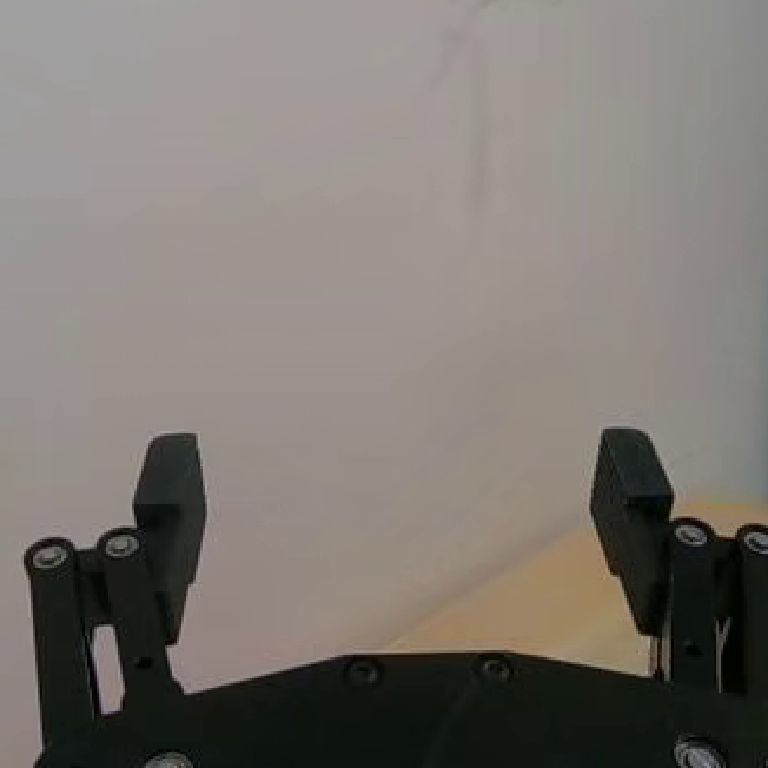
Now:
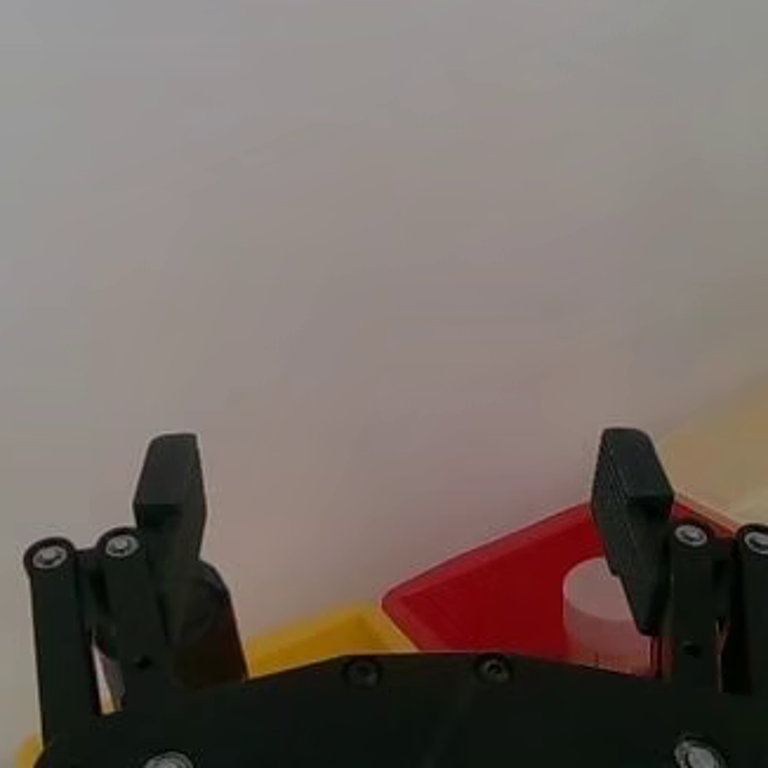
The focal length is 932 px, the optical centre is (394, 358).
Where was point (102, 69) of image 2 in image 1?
out of view
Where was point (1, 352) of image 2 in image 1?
out of view
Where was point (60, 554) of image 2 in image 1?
on the gripper
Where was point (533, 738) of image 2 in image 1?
on the gripper
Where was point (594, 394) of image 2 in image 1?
[212, 666]
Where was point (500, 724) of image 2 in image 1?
on the gripper
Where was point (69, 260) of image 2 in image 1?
out of view
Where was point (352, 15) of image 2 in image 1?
out of view
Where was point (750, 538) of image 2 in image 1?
on the gripper
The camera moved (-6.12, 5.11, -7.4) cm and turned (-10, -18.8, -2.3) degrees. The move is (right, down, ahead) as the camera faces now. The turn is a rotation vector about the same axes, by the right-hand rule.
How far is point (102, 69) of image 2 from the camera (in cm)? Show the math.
Match in image 1: out of view, so can't triangulate
Depth ≈ 40.4 cm
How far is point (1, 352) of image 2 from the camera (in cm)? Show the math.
Match in image 1: out of view, so can't triangulate
Depth ≈ 41.4 cm
